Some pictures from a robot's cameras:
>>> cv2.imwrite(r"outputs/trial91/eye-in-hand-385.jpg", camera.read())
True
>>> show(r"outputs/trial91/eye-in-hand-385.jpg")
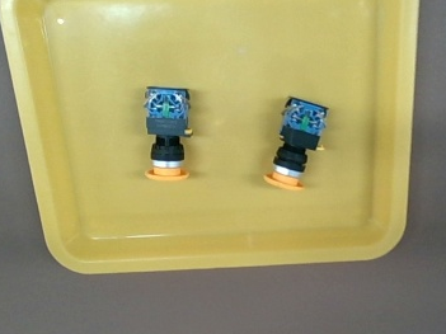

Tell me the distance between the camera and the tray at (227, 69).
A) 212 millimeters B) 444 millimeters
B
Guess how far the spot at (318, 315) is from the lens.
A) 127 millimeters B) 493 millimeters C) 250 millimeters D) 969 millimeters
B
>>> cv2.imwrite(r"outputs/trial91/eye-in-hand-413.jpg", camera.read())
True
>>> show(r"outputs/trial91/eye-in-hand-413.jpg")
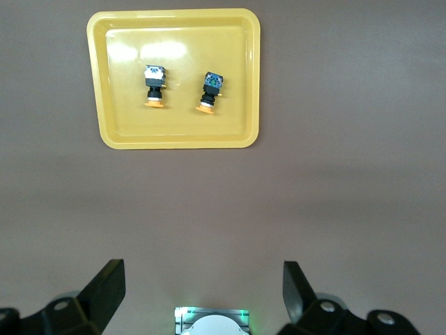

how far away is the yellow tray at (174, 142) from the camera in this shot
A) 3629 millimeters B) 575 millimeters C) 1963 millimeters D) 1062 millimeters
B
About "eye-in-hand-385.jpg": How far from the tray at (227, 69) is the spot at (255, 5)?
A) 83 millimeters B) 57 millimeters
B
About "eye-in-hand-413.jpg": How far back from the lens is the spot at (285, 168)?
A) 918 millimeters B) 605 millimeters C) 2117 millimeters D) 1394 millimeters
B
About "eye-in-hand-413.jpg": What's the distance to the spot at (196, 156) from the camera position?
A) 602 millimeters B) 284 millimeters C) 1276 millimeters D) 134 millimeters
A
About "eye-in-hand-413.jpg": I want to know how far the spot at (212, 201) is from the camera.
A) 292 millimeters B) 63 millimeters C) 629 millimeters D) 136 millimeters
C
